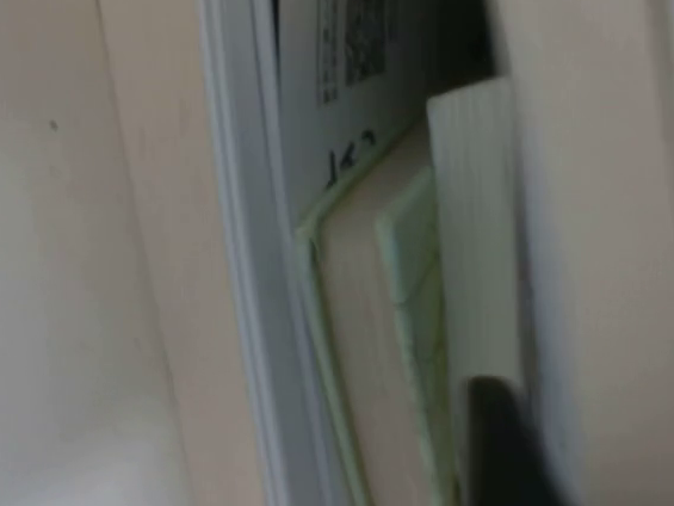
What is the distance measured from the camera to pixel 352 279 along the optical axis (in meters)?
0.153

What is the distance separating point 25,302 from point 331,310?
0.066 meters

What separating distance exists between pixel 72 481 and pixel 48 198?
65 millimetres

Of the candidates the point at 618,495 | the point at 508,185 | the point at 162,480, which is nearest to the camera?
the point at 618,495

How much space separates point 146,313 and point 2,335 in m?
0.039

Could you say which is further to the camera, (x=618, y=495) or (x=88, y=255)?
(x=88, y=255)

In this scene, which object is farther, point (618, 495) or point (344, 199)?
point (344, 199)

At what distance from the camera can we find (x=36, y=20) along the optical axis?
15.6 centimetres

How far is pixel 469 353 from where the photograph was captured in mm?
162

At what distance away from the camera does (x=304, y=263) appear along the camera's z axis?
156mm

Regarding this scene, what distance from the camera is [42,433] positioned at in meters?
0.161

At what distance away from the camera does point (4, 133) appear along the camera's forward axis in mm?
151

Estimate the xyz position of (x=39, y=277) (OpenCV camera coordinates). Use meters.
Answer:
(-0.065, 0.005, 0.160)

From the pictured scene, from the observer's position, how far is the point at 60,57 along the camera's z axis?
0.161 m

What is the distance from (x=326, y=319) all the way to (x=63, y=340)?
6.0 centimetres

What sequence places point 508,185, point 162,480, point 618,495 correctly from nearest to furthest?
point 618,495
point 508,185
point 162,480

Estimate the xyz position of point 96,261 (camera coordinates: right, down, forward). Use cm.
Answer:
(-5.7, 0.2, 17.2)

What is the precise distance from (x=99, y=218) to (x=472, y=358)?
93 millimetres

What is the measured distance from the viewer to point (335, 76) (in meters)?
0.160

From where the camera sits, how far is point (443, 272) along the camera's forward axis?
161 millimetres

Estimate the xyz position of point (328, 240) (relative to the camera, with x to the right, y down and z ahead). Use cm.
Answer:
(-0.2, -0.3, 15.3)

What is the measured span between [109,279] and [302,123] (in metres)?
0.063

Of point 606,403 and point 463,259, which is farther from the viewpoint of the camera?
point 463,259
